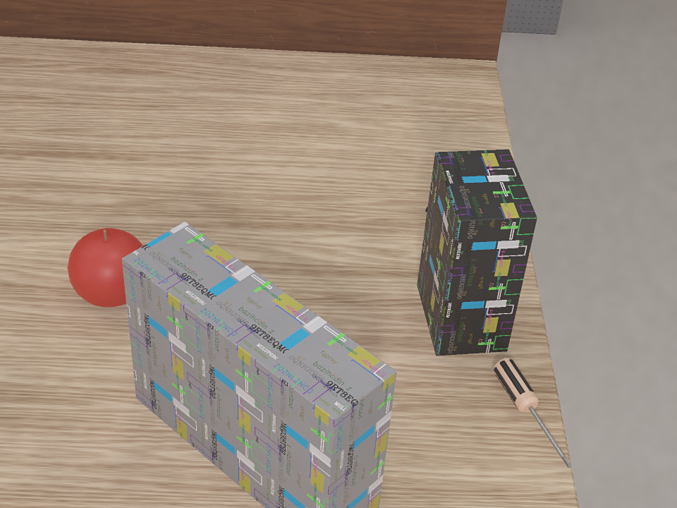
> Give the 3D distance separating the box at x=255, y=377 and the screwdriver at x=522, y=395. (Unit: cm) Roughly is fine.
The Euclidean distance from the box at x=255, y=377 to the screwdriver at x=522, y=395 measures 27 cm.
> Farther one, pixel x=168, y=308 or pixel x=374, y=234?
When pixel x=168, y=308 and pixel x=374, y=234 are compared by camera distance, the farther is pixel x=374, y=234.
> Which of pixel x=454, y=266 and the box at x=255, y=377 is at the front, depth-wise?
In the comparison between pixel x=454, y=266 and the box at x=255, y=377, the closer to the camera is the box at x=255, y=377.
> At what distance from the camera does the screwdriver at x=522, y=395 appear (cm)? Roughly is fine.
The screwdriver at x=522, y=395 has a depth from the camera of 94 cm.
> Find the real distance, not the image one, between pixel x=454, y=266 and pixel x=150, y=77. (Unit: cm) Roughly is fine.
The straight-line distance between pixel x=454, y=266 and pixel x=150, y=77 is 54 cm.
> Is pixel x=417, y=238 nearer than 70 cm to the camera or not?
No
